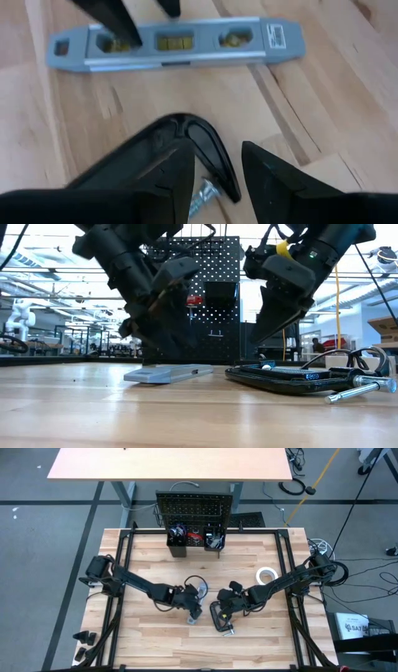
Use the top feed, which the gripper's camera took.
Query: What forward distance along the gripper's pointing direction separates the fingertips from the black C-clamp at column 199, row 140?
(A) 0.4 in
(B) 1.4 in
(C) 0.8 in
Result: B
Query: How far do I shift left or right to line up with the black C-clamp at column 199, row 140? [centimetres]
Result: Left by 1.1 cm
